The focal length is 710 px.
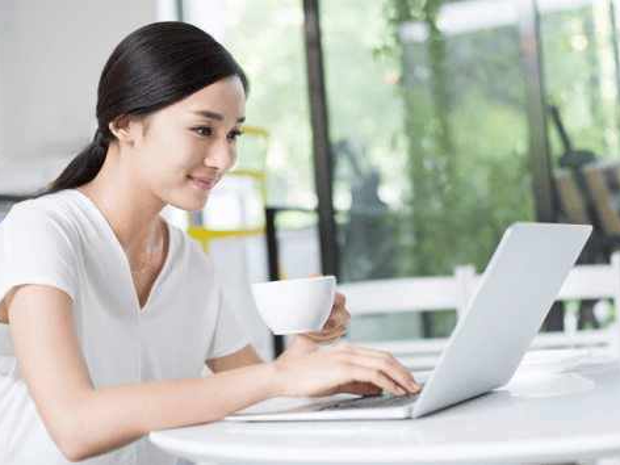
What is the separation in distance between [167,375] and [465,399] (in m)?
0.65

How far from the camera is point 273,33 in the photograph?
3660mm

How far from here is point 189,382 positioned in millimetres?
717

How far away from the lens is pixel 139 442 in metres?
1.11

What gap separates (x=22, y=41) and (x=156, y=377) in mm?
1445

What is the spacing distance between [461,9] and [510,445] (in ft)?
9.73

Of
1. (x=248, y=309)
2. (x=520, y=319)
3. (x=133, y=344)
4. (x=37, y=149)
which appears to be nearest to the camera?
(x=520, y=319)

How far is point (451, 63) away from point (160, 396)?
2.73 metres

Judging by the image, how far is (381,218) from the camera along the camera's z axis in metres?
3.31

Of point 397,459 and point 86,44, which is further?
point 86,44

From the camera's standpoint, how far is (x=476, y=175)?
10.2ft

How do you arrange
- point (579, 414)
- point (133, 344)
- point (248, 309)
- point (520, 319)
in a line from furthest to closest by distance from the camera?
point (248, 309)
point (133, 344)
point (520, 319)
point (579, 414)

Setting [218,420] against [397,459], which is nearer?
[397,459]

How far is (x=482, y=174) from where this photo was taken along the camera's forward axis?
309 centimetres

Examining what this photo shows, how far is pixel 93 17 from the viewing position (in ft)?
8.93

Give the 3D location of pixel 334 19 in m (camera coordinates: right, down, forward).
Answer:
(0.12, -1.01, 3.37)

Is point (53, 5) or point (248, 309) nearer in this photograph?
point (53, 5)

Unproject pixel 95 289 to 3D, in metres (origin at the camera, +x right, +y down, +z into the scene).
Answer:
(-0.32, 0.09, 1.09)

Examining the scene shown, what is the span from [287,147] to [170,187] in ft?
8.45

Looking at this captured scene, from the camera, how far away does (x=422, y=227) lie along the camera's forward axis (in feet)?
10.6

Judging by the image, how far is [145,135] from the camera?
111cm

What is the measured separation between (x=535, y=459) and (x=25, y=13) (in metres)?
2.22

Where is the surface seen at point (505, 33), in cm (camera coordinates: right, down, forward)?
(84, -86, 302)
